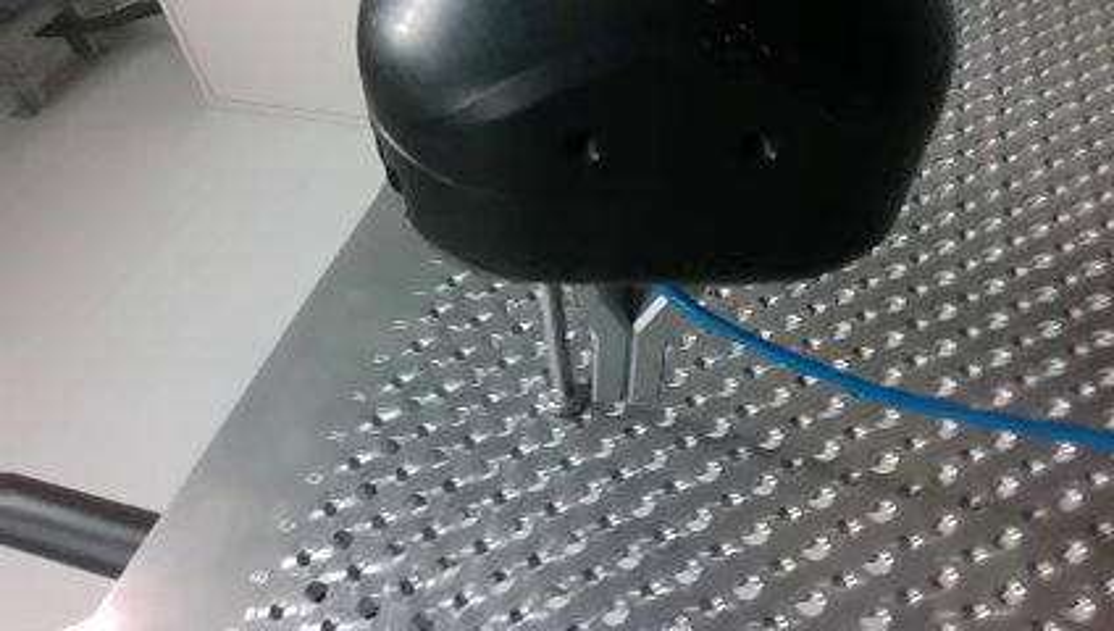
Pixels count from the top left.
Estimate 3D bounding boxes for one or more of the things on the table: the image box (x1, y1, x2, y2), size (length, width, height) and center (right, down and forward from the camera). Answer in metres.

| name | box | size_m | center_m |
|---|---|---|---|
| silver metal bolt | [539, 284, 586, 415] | [0.014, 0.011, 0.063] | [0.002, 0.015, 0.295] |

